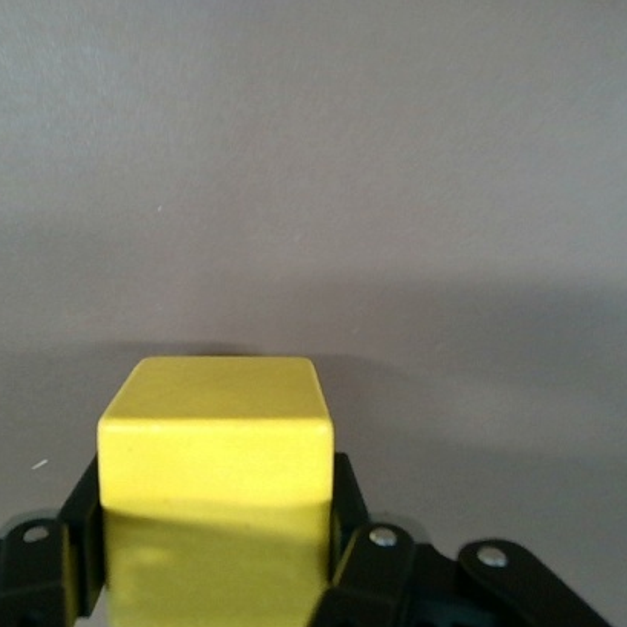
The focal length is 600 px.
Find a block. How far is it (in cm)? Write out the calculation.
Position in the image: (216, 443)
Endpoints: (100, 494), (331, 494)
Span in the image = 331 - 100 = 231 px
Physical span ≈ 4.9 cm
Depth = focal length × physical span / span in the image = 600 × 4.9 / 231 = 12.7 cm
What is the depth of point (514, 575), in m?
0.101
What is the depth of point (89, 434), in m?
0.206
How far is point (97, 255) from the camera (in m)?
0.197
